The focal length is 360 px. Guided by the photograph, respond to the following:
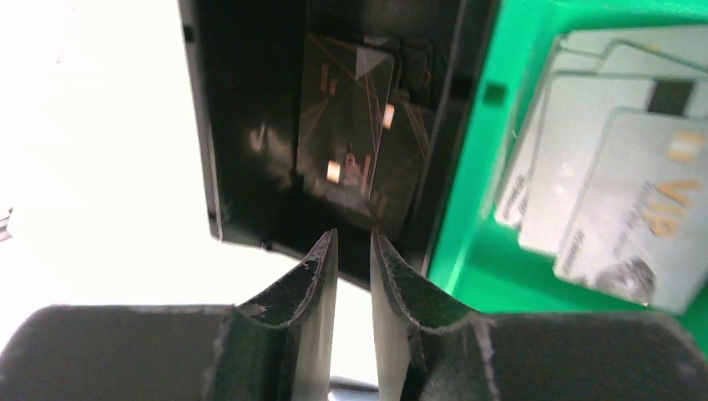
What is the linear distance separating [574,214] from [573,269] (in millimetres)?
30

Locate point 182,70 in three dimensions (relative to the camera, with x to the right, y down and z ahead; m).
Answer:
(-0.132, -0.098, 0.269)

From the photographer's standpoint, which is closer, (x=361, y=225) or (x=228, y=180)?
(x=228, y=180)

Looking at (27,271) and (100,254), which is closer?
(100,254)

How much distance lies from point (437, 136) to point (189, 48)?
108 millimetres

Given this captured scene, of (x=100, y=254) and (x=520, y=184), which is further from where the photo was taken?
(x=100, y=254)

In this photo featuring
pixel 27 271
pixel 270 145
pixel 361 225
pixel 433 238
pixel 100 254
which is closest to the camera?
pixel 433 238

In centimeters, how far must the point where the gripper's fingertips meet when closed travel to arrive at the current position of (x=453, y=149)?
5.8

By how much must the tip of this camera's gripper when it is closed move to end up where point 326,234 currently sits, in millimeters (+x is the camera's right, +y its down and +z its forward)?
(-10, -4, -8)

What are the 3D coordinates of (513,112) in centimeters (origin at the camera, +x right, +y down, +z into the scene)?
(4.6, -2.6, 10.6)

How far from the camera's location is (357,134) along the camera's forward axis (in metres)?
0.209

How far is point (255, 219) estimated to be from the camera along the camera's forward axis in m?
0.217

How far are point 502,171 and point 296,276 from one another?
12.7 centimetres

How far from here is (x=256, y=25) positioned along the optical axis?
6.62 inches

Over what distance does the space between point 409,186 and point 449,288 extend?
0.271 feet

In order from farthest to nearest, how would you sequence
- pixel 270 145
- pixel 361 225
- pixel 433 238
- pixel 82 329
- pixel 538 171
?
1. pixel 361 225
2. pixel 270 145
3. pixel 538 171
4. pixel 433 238
5. pixel 82 329

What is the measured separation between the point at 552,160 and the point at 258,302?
147 millimetres

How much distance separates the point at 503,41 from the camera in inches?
3.73

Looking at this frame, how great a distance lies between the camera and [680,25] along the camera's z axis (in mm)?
129

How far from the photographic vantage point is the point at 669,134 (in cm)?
14.1

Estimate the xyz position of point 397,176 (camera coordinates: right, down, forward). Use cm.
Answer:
(2.4, -1.4, 20.9)

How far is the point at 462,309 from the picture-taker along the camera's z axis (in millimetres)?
75

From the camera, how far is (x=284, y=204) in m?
0.239

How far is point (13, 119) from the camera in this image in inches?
15.07

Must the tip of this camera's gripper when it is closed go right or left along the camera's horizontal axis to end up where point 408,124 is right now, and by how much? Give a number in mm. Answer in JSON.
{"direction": "right", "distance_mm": 29}

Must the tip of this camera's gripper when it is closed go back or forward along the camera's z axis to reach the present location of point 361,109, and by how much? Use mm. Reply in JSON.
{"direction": "forward", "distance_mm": 52}

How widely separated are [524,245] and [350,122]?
11.6 cm
